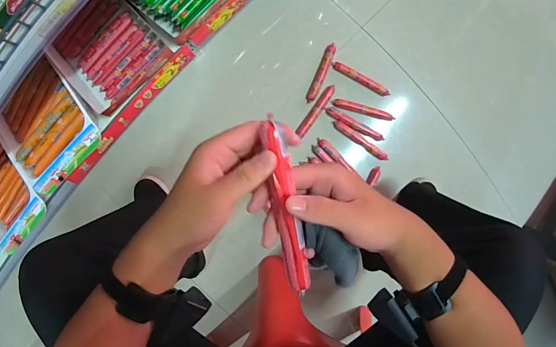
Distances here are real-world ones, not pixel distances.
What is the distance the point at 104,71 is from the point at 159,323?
569 millimetres

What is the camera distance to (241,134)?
0.301 metres

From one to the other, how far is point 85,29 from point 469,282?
0.847m

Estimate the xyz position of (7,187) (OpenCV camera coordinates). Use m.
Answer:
(-0.655, 0.034, 0.665)

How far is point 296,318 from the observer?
678mm

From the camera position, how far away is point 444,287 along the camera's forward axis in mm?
315

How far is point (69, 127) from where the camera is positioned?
24.81 inches

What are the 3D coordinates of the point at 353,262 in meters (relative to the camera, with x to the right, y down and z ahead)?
(0.072, 0.083, 0.316)

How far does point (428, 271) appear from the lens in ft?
1.058

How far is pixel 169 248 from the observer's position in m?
0.292

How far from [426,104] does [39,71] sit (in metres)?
0.987

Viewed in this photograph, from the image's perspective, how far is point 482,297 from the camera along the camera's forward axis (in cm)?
30.0

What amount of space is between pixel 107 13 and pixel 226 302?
80.4 centimetres

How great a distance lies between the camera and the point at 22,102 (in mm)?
640

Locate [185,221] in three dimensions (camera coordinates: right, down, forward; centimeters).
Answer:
(-7.8, 4.1, 28.7)

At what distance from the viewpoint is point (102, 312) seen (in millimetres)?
291
